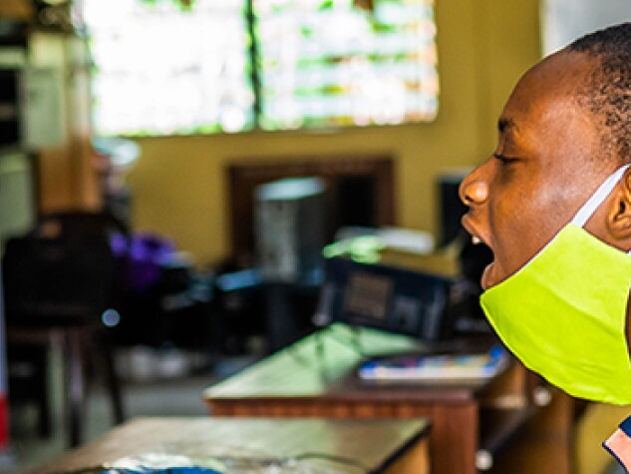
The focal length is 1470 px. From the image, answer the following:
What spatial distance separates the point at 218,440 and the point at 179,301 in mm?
5370

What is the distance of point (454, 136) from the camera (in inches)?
365

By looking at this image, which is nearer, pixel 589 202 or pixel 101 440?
pixel 589 202

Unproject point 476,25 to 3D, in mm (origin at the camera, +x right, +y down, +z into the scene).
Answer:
(992, -1303, 9183)

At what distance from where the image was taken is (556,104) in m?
1.21

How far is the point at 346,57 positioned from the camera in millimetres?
9446

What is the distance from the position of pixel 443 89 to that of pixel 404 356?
617 cm

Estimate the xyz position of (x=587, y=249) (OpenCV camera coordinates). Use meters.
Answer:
(0.22, 0.01, 1.22)

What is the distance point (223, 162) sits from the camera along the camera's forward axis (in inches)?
374

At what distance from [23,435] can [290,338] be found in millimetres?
1745

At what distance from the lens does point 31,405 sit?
6.38m

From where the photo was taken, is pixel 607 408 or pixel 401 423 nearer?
pixel 401 423

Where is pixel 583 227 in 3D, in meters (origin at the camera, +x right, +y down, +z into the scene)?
(0.22, -0.01, 1.22)

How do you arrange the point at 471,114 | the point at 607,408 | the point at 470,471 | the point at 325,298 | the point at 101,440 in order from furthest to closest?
the point at 471,114 → the point at 607,408 → the point at 325,298 → the point at 470,471 → the point at 101,440

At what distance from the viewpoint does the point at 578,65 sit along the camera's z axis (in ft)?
3.97

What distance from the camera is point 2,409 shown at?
4.92 m

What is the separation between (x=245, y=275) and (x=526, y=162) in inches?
264

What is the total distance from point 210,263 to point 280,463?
7.44 m

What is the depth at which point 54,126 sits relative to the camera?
238 inches

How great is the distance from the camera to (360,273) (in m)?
3.31

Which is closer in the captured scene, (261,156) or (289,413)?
(289,413)

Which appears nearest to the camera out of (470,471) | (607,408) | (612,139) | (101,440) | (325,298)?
(612,139)

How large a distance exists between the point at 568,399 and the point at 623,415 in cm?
33
